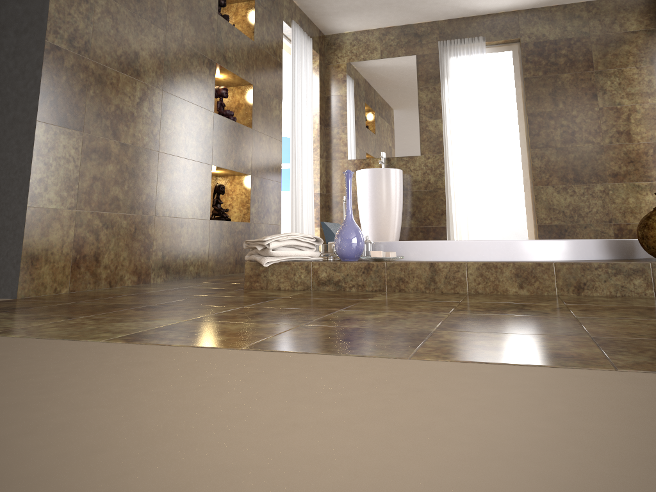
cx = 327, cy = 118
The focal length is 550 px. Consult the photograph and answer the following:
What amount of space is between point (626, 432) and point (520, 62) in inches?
211

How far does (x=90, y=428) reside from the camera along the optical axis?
2.05ft

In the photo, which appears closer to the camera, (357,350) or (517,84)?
(357,350)

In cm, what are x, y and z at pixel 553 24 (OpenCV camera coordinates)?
(224, -93, 548)

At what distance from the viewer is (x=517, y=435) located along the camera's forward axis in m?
0.59

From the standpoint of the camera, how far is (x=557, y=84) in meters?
5.36

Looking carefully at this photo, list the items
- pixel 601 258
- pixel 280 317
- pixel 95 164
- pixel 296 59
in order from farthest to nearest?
pixel 296 59 > pixel 95 164 > pixel 601 258 > pixel 280 317

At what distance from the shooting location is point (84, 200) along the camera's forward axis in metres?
2.54

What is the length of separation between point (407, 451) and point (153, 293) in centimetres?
204

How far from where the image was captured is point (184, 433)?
2.00 ft

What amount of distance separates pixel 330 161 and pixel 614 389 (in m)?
5.17

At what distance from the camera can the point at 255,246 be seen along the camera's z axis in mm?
2533

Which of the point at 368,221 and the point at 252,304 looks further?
the point at 368,221

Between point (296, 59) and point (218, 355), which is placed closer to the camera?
point (218, 355)

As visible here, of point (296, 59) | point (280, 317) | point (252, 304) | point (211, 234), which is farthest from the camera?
point (296, 59)

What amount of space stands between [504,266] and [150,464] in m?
1.91

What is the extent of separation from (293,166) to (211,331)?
11.8ft

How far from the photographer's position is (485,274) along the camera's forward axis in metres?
2.22

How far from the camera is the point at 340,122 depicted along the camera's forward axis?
19.6ft

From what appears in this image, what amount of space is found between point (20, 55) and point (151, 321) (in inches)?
59.9

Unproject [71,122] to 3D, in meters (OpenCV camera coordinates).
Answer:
(-1.16, 0.02, 2.50)

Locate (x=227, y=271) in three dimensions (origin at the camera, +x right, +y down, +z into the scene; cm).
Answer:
(-68, 103, 375)

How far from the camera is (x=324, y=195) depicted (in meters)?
5.81
